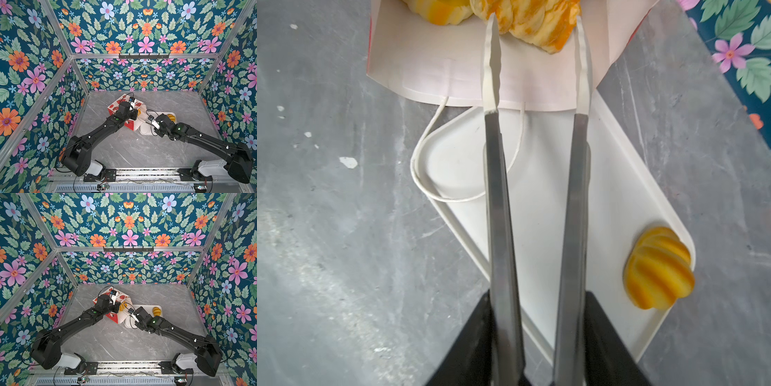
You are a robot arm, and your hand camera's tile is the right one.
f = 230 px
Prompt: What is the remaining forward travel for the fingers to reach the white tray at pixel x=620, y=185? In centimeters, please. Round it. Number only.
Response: 19

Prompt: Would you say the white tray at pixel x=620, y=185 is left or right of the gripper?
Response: right

